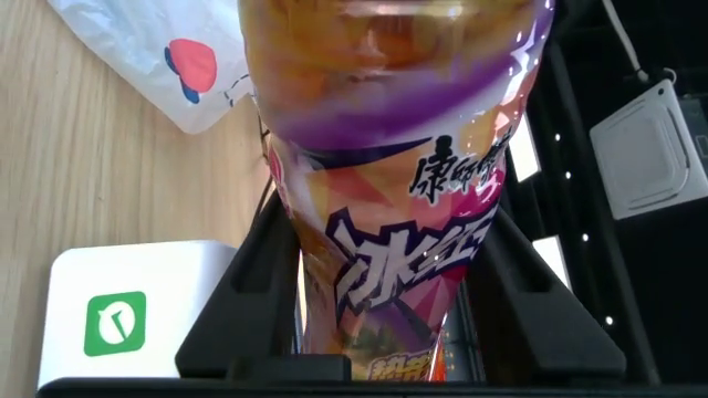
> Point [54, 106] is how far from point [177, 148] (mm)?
99 mm
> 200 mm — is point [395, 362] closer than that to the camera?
yep
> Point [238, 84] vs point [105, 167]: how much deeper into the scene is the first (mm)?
53 mm
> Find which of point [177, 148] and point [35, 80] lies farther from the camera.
point [177, 148]
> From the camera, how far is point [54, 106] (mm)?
137 mm
